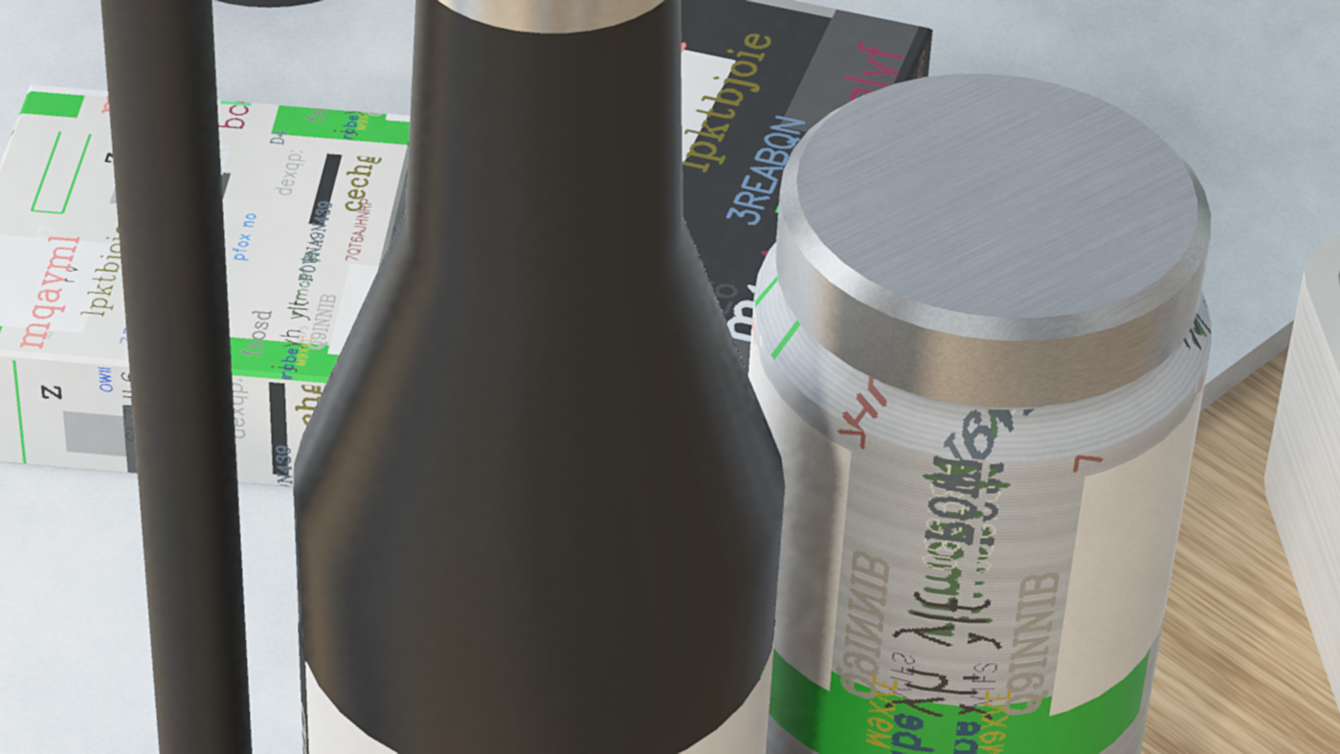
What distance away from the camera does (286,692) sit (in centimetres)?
59.8

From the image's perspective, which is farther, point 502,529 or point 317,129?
point 317,129

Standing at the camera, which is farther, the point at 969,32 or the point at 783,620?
the point at 969,32

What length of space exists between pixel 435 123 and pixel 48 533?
24.7 centimetres

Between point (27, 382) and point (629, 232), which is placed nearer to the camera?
point (629, 232)

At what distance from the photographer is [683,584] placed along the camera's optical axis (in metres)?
0.425

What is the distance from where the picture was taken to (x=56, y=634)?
0.606 metres

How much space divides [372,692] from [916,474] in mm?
77

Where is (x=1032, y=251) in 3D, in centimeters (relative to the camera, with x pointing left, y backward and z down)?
(-4.6, -46.2, -1.6)

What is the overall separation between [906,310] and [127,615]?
0.668 feet

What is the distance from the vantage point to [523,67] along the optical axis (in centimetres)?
38.7

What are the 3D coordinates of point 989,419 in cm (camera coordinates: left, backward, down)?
(-4.0, -46.1, 0.5)

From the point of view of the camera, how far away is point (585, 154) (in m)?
0.395

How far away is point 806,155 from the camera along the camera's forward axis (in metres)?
0.475

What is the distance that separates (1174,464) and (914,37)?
21.0 cm

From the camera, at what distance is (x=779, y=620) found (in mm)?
497

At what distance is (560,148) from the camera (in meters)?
0.394
